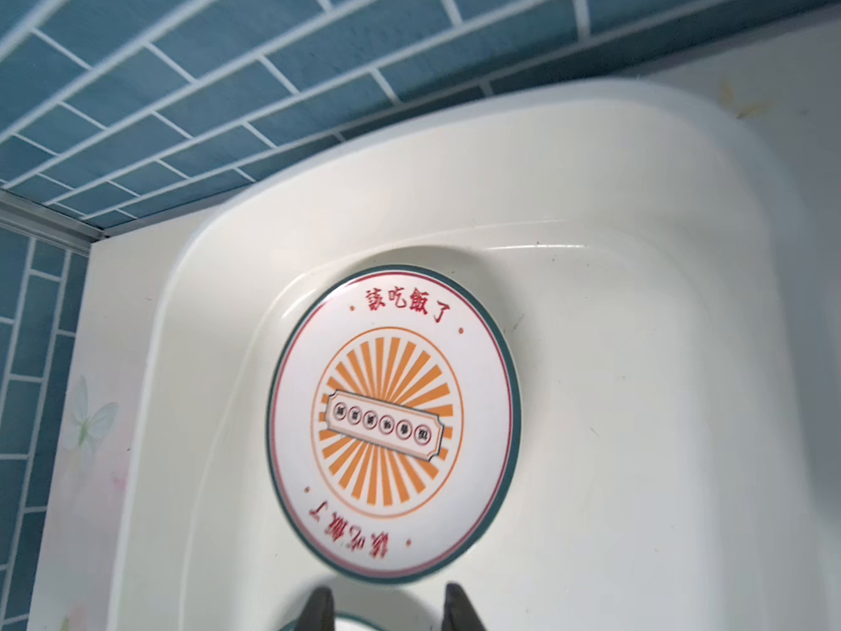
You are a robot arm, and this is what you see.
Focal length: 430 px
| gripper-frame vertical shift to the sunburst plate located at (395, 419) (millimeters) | down: 65 |
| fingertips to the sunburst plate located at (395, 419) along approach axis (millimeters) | 166 |
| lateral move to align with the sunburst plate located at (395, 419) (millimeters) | right: 12 |
